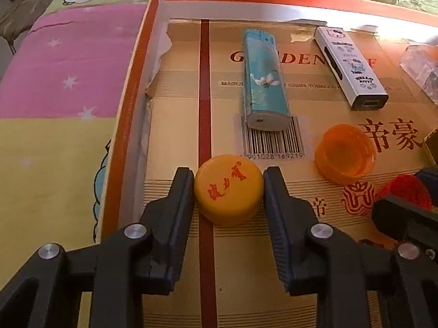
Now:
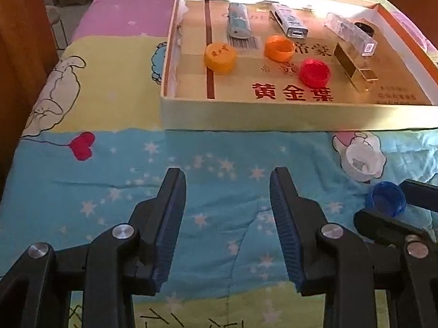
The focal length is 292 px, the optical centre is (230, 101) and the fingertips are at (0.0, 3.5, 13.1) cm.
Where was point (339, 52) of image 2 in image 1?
[434, 139]
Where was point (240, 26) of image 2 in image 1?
[267, 103]
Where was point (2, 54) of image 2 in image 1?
out of view
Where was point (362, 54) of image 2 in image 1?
out of view
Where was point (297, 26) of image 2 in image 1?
[371, 91]
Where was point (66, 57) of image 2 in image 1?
out of view
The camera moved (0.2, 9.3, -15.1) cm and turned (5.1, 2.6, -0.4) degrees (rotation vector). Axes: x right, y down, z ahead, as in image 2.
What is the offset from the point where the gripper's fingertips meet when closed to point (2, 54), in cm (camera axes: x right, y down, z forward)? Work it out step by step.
Match in image 1: out of view, so can't triangulate
Depth: about 17.1 cm
Right of the camera: about -17.5 cm
Down from the camera: about -3.6 cm
From the fingertips = (right, down, depth) - fingertips = (-17.5, -3.6, 17.1) - (0.0, 3.5, 13.1) = (-17.5, -7.1, 4.0) cm
Between the fingers? no
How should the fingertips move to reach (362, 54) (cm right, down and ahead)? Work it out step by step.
Match in image 1: out of view, so can't triangulate
Depth: about 31.2 cm
Right of the camera: about 15.4 cm
Down from the camera: about -5.4 cm
From the fingertips = (right, down, depth) - fingertips = (15.4, -5.4, 31.2) - (0.0, 3.5, 13.1) = (15.4, -8.9, 18.1) cm
Between the fingers? no
